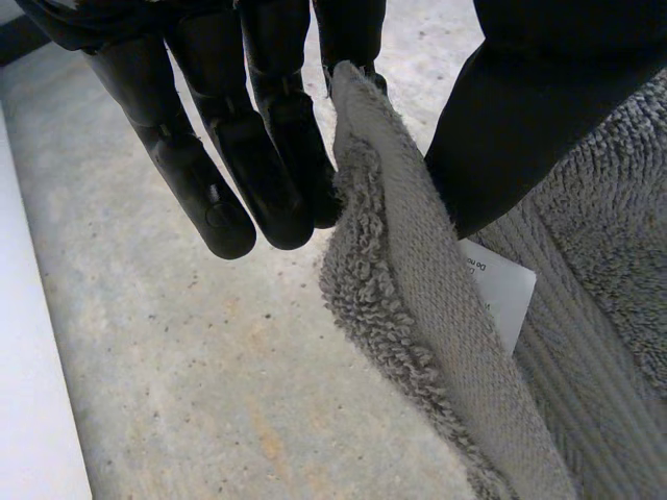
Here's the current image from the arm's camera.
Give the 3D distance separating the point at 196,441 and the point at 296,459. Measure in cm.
13.4 centimeters
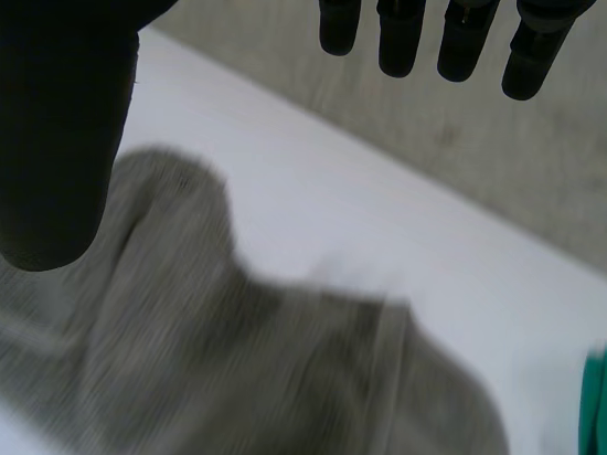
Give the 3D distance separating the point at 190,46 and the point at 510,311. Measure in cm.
66.9 centimeters
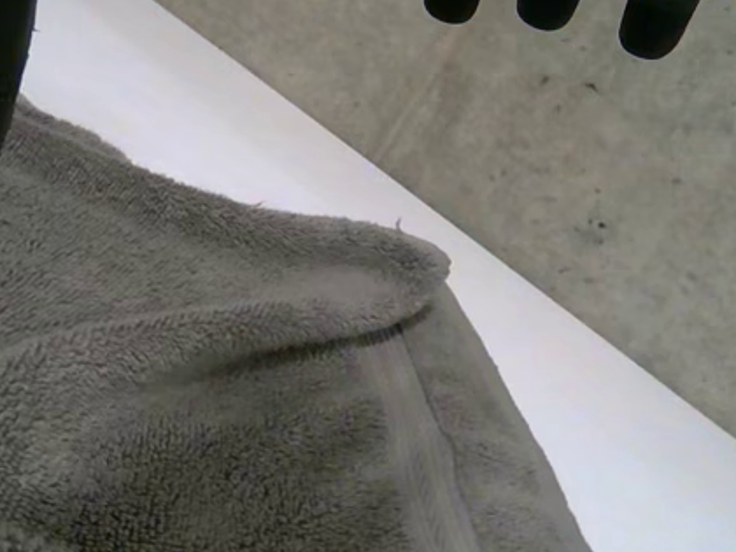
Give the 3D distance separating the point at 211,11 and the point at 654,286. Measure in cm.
53.7 centimeters
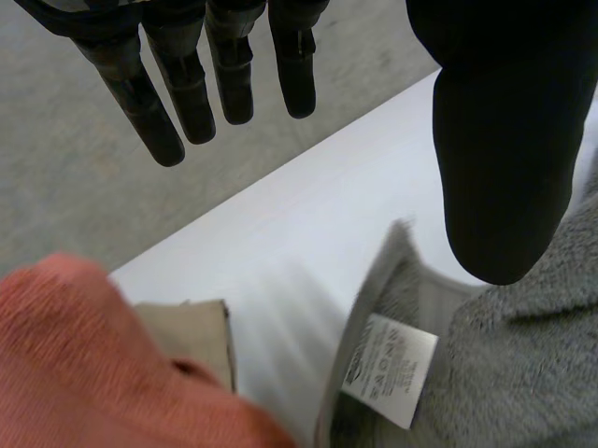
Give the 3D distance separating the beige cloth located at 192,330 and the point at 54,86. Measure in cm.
42.0 centimeters
